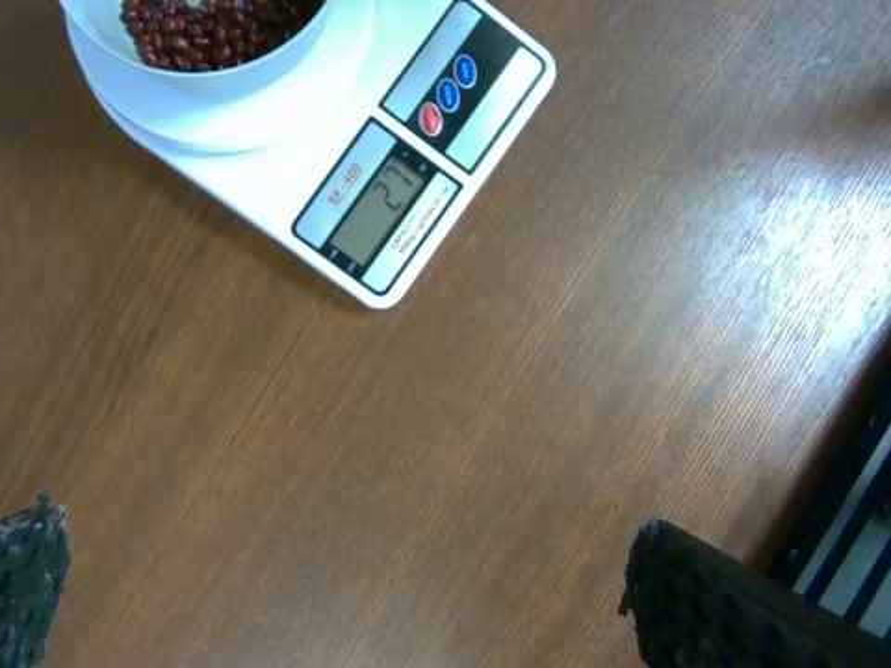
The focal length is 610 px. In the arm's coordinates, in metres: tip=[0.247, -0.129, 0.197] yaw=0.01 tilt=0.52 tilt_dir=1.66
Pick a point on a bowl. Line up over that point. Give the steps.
Bowl: at (247, 80)
Going straight down, the gripper lands at: (374, 426)
Offset right in the picture: about -0.052 m
Offset up in the picture: about 0.148 m
Picture right, in the arm's axes = (cos(yaw), sin(yaw)) = (cos(0.01), sin(0.01)) = (1.000, 0.010)
Picture up, in the arm's axes = (-sin(yaw), cos(yaw)) = (-0.010, 1.000)
Move = offset right * picture right + offset up * picture up = -0.052 * (1.000, 0.010) + 0.148 * (-0.010, 1.000) = (-0.053, 0.147) m
Target = tip + move = (0.247, -0.129) + (-0.053, 0.147) = (0.194, 0.018) m
Length of the move = sqrt((-0.053)^2 + 0.147^2) = 0.156 m
Lined up before moving (within 0.02 m)? 0.156 >= 0.02, so no
